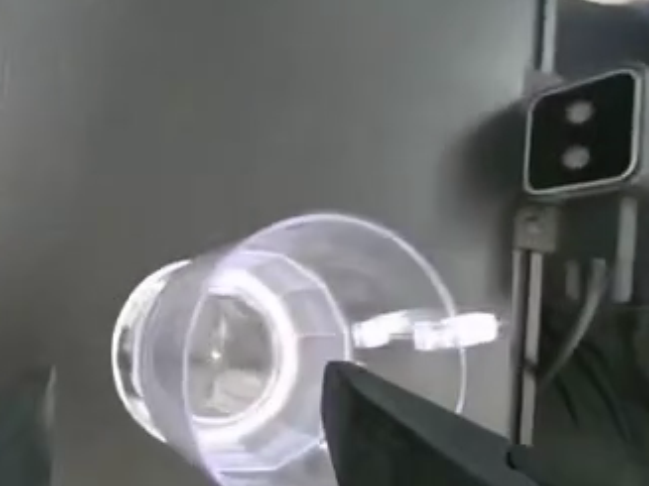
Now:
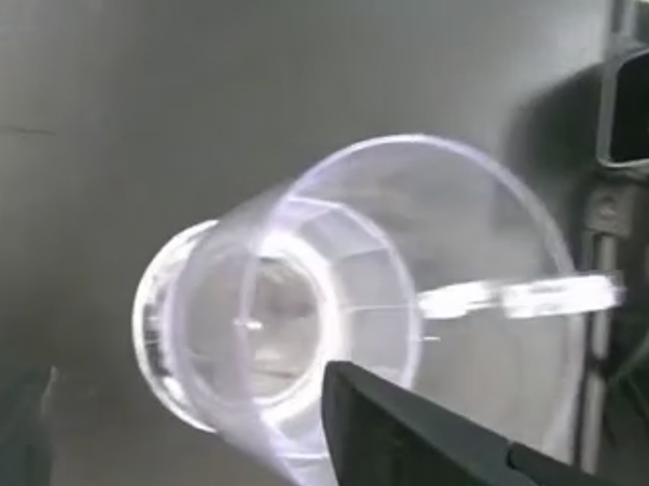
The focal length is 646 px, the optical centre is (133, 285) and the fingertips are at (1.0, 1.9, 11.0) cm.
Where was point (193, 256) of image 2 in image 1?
[160, 296]
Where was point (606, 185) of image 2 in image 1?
[531, 206]
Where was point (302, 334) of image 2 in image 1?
[257, 358]
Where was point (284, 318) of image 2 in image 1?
[240, 345]
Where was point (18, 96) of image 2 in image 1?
[1, 165]
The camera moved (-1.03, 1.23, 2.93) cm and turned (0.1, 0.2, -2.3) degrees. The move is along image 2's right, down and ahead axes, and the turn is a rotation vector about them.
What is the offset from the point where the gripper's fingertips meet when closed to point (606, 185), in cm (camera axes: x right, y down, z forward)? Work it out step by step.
In image 1: (531, 206)
Lens distortion: small
Without the rotation = (531, 206) rotated by (-0.1, -0.2, 2.3) degrees = (531, 223)
Disparity in x = 531 - 606 = -75 px
Pixels from centre = 531 - 133 = 398 px
Depth = (focal length * move right - pixels from centre * move ahead) / disparity = (646 * (-1.03) - 398 * 2.93) / (-75) = (-665.38 - 1166.14) / (-75) = -1831.52 / (-75) = 24.4 cm
Right of the camera: about 18.1 cm
Down from the camera: about -3.9 cm
Offset = (right, down, depth) - fingertips = (18.1, -3.9, 24.4) - (1.0, 1.9, 11.0) = (17.1, -5.8, 13.4) cm
Between the fingers? no
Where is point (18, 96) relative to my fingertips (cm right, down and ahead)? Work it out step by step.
In image 1: (1, 165)
Lens distortion: small
Without the rotation = (1, 165) rotated by (-0.1, -0.2, 2.3) degrees = (4, 161)
Disparity in y = 161 - 96 = 65 px
Pixels from centre = 161 - 285 = -124 px
Depth = (focal length * move down - pixels from centre * move ahead) / disparity = (646 * 1.23 - (-124) * 2.93) / 65 = (794.58 - (-363.32)) / 65 = 1157.9 / 65 = 17.8 cm
Right of the camera = (x - centre x) * depth / focal length = (18 - 133) * 17.8 / 646 = -3.2 cm
Down from the camera = (y - centre y) * depth / focal length = (96 - 285) * 17.8 / 646 = -5.2 cm
Offset = (right, down, depth) - fingertips = (-3.2, -5.2, 17.8) - (1.0, 1.9, 11.0) = (-4.2, -7.1, 6.8) cm
Between the fingers? no
